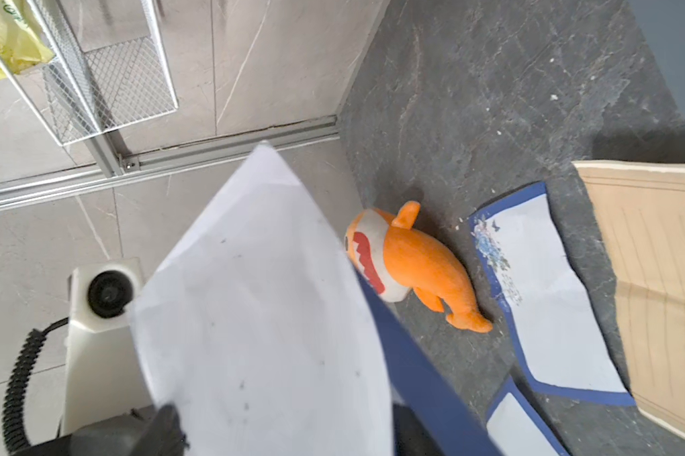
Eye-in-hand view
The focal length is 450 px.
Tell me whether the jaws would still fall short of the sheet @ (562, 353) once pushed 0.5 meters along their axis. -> No
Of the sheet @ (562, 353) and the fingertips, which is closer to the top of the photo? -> The sheet @ (562, 353)
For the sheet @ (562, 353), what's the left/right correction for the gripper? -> 0.24 meters right
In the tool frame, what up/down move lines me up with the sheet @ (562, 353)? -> 0.22 meters down
